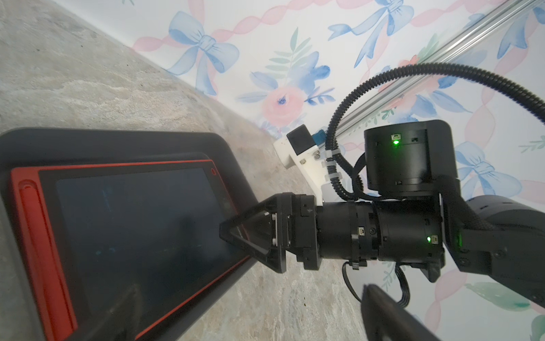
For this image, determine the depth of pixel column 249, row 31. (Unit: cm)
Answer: 43.8
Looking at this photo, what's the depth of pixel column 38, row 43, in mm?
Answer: 235
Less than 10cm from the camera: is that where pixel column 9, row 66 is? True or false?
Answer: false
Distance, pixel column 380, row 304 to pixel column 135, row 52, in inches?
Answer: 18.8
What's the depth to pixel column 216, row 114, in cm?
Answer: 47.5
